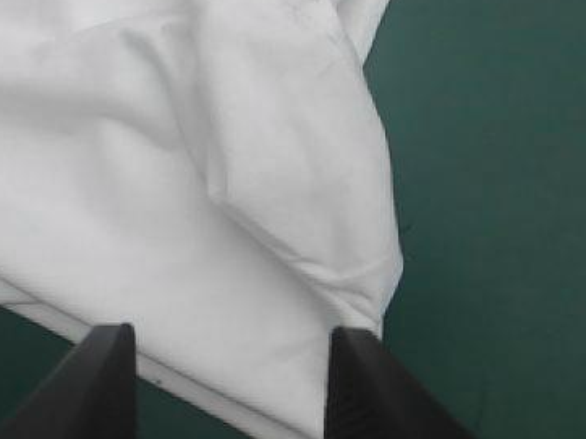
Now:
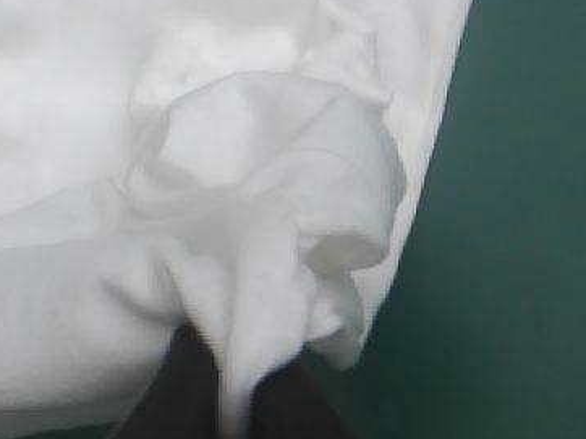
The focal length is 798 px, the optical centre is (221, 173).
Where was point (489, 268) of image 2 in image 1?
[472, 21]
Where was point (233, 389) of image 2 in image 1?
moved
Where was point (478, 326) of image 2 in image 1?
[457, 73]
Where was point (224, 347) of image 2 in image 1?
moved
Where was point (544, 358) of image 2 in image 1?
[514, 101]
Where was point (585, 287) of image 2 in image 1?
[556, 39]
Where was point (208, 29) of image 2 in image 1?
out of view
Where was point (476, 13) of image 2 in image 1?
out of view
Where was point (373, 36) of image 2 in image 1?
out of view
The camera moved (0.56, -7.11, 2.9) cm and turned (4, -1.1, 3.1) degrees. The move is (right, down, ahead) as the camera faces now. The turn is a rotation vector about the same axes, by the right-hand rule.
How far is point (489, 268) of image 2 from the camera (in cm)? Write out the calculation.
In image 1: (472, 21)
Lens distortion: small
Corrected for the turn = (472, 21) rotated by (-4, 1.1, -3.1) degrees = (479, 64)
Disparity in y = 64 - 268 = -204 px
Pixels from centre = 64 - 173 = -109 px
Depth = (focal length * move down - pixels from centre * move ahead) / disparity = (798 * (-7.11) - (-109) * 2.9) / (-204) = (-5673.78 - (-316.1)) / (-204) = -5357.68 / (-204) = 26.3 cm
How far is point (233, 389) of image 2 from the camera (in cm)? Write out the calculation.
In image 1: it moved, so can't triangulate
Depth by eye ~ 10.1 cm
